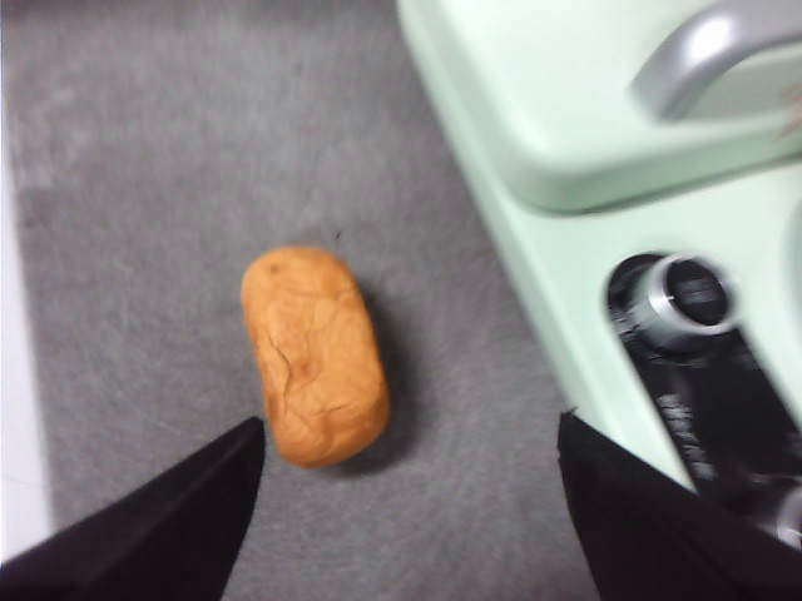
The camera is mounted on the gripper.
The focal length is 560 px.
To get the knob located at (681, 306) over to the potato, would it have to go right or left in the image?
Left
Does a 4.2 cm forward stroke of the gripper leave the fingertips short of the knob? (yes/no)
Yes
